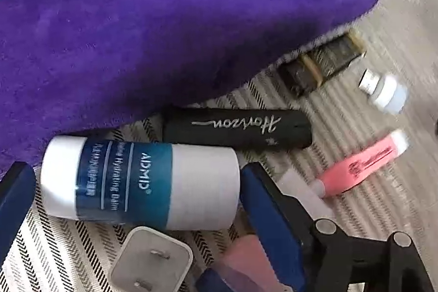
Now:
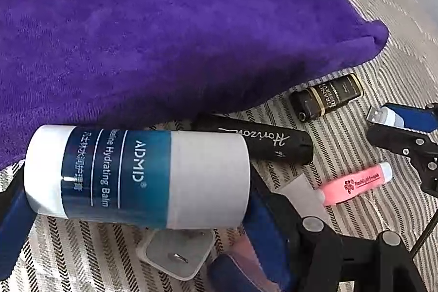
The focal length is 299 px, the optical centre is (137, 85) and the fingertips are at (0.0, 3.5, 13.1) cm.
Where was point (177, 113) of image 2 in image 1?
[143, 109]
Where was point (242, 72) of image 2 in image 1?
[217, 49]
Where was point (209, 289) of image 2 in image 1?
out of view
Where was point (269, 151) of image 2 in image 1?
[257, 140]
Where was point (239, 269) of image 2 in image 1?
[228, 284]
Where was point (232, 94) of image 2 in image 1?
[207, 76]
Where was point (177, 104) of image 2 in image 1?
[142, 98]
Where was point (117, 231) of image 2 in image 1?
[90, 252]
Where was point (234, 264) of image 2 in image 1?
[221, 279]
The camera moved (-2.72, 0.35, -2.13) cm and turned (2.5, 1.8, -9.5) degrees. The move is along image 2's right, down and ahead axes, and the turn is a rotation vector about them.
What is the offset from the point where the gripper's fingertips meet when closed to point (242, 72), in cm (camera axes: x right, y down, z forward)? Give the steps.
Match in image 1: (217, 49)
Lens distortion: too large to triangulate
Depth by eye ≈ 15.0 cm
Right of the camera ≈ 5.5 cm
Down from the camera ≈ -0.7 cm
Offset = (right, down, depth) - fingertips = (5.5, -0.7, 15.0) - (0.0, 3.5, 13.1) = (5.5, -4.2, 1.9) cm
Between the fingers? no
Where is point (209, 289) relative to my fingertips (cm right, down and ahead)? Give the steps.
Match in image 1: out of view, so can't triangulate
Depth by eye ≈ 12.1 cm
Right of the camera ≈ 3.6 cm
Down from the camera ≈ 10.2 cm
Offset = (right, down, depth) - fingertips = (3.6, 10.2, 12.1) - (0.0, 3.5, 13.1) = (3.6, 6.7, -1.0) cm
Between the fingers? no
